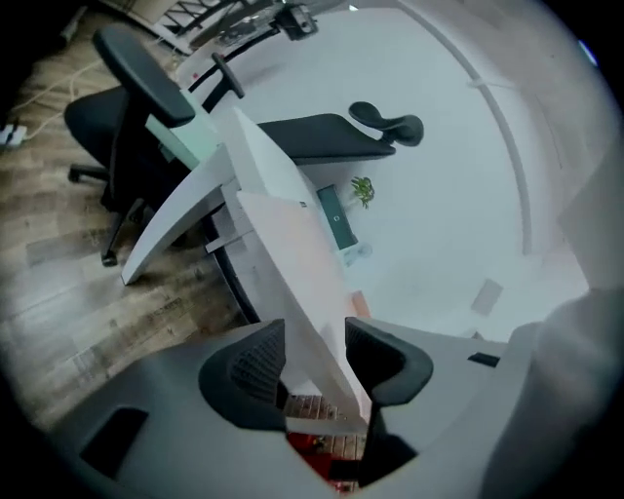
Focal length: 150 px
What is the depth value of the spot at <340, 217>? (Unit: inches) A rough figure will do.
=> Depth: 21 inches.
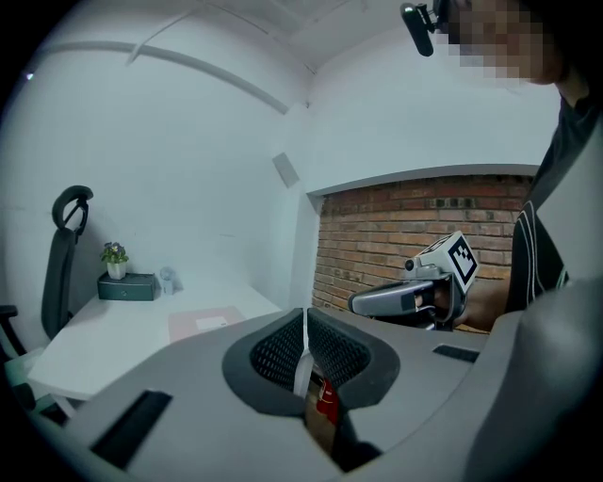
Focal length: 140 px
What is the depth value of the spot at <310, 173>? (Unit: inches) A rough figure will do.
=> Depth: 36 inches.
